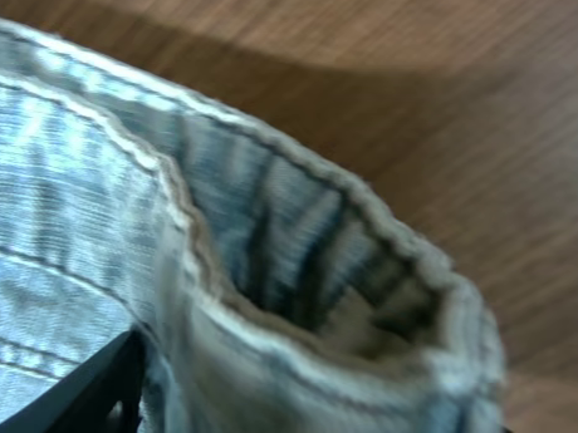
how far left or right do the fingers have to go to be in line with the denim at (268, 257)
Tell me briefly.
About 0.004m to the right.
Robot self-check: advance 0.03m in gripper direction; still short of the denim at (268, 257)? Yes or no?
no
image from the wrist: is it up or down to get on the denim at (268, 257)
Answer in a sentence.
It's up.
